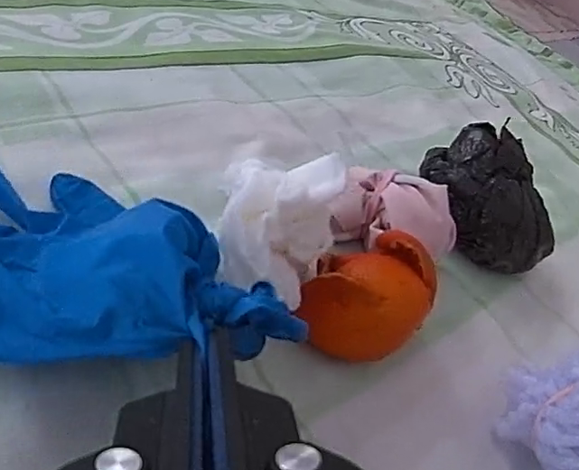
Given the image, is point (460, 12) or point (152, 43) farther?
point (460, 12)

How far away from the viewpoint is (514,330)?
25.6 centimetres

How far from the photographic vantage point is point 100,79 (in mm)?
284

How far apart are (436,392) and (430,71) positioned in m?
0.361

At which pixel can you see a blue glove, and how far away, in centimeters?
[35,266], 14.5 centimeters

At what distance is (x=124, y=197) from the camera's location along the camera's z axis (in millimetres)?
222

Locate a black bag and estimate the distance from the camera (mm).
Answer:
(491, 203), 268 mm

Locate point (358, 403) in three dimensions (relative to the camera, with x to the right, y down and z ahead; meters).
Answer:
(0.025, 0.059, 0.190)

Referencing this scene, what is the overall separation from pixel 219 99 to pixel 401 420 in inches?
8.16

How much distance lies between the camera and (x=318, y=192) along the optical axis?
0.555ft

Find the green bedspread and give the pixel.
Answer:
(107, 36)

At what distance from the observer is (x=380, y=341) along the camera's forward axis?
0.195 metres

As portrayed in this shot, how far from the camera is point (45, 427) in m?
0.136

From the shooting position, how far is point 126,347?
12.8 centimetres

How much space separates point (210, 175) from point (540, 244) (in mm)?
179

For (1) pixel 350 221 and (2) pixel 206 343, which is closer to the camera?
(2) pixel 206 343

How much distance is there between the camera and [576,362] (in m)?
0.184

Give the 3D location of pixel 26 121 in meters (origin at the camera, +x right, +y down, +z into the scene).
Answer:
(-0.121, -0.053, 0.233)

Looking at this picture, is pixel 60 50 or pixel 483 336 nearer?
pixel 483 336
